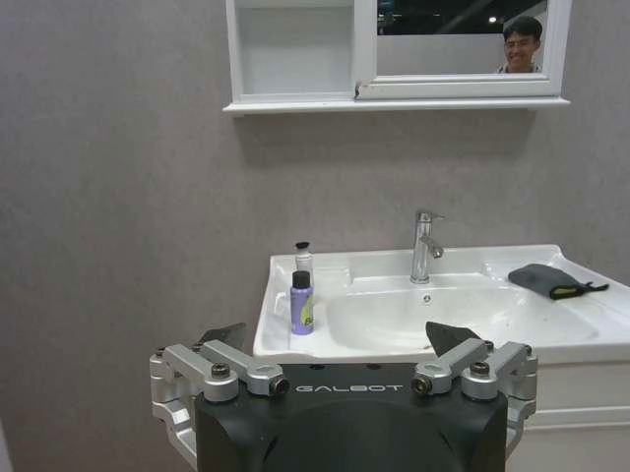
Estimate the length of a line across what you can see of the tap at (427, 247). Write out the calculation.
Physical size ≈ 18.9 cm
Opposite edges: (425, 282), (430, 212)
Size in the image = √((430 - 425)² + (282 - 212)²) = 70 px
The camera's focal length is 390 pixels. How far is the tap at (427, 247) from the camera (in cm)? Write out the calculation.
Distance from the camera = focal length × physical size / size in the image = 390 × 18.9 / 70 = 105.3 cm
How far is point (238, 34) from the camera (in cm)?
90.5
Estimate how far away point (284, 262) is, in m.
1.048
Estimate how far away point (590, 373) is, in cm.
67.2
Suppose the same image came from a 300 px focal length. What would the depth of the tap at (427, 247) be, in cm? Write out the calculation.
Distance from the camera = focal length × physical size / size in the image = 300 × 18.9 / 70 = 81.0 cm
